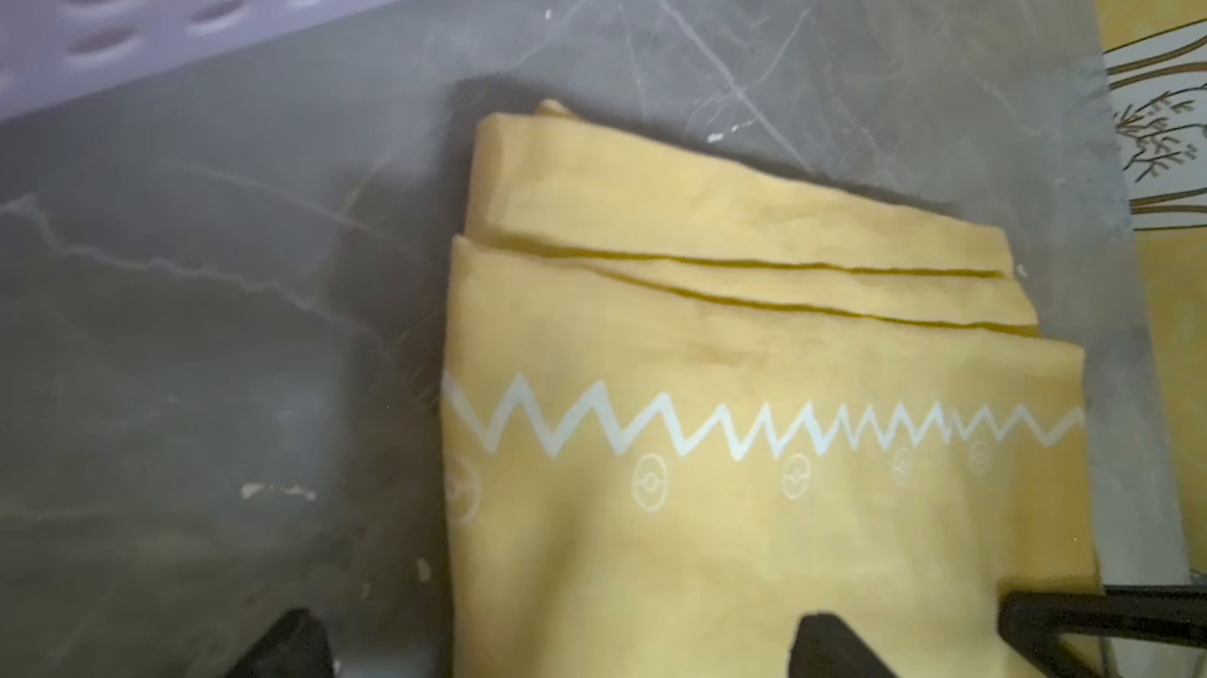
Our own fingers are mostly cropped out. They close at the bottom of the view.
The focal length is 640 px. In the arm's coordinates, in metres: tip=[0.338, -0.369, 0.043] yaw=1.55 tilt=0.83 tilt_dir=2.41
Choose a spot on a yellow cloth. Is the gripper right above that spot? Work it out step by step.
Yellow cloth: pixel (727, 456)
Spot straight below the gripper: (483, 607)
Error right in the picture ≈ 0.065 m
Error up in the picture ≈ 0.019 m
Picture right, in the arm's axes = (cos(yaw), sin(yaw)) = (cos(1.55), sin(1.55)) = (0.021, 1.000)
Picture up, in the arm's axes = (-sin(yaw), cos(yaw)) = (-1.000, 0.021)
Move = error right * picture right + error up * picture up = 0.065 * (0.021, 1.000) + 0.019 * (-1.000, 0.021) = (-0.018, 0.065) m
Target = tip + move = (0.338, -0.369) + (-0.018, 0.065) = (0.320, -0.304) m
Distance to move = sqrt((-0.018)^2 + 0.065^2) = 0.067 m
Lined up (within 0.02 m)? 0.067 >= 0.02, so no
